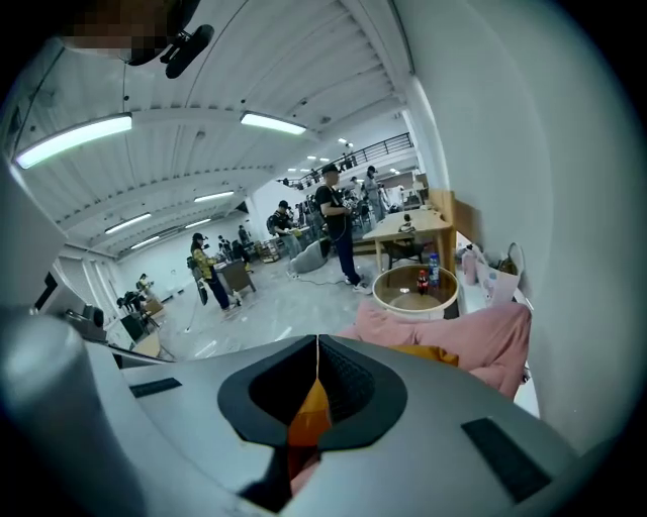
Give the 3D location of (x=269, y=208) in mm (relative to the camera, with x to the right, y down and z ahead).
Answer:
(-1813, -1812, 5055)

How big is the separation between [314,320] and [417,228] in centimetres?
139.2

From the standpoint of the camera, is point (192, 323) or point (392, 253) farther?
point (192, 323)

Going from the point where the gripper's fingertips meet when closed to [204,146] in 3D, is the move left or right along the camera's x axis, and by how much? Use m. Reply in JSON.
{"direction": "left", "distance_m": 1.921}

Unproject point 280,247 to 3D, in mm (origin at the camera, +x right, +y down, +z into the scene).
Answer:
(-1409, -424, 5186)

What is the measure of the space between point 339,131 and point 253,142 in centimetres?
173.2

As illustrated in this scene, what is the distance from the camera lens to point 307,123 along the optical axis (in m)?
2.326

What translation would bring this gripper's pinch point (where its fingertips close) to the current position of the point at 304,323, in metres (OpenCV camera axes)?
(-0.178, 0.665, 1.540)

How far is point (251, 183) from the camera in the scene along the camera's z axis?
4.270 m

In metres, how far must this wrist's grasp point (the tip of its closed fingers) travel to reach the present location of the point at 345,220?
1.722

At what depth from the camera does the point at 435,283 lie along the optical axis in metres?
0.864

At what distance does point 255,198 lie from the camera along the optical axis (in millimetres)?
4816

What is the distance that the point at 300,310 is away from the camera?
1.907 m

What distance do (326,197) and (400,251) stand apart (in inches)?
40.49

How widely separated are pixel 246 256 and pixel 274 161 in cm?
278.6

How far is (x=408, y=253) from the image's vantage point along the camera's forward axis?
1.549m

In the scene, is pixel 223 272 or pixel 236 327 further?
pixel 223 272

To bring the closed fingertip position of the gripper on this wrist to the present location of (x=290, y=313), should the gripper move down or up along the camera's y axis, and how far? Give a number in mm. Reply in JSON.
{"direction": "down", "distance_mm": 643}

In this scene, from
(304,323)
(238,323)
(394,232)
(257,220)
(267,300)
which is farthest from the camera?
(257,220)

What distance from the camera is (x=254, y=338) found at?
1.612 meters

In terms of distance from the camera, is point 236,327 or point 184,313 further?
point 184,313

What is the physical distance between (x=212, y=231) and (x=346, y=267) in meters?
5.096

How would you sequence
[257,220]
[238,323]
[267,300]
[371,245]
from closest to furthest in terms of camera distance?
1. [238,323]
2. [267,300]
3. [371,245]
4. [257,220]

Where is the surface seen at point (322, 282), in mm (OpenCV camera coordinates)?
(29, 361, 2466)

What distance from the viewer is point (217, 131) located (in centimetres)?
164.1

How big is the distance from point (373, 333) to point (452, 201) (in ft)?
3.718

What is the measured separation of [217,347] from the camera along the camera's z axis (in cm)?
155.9
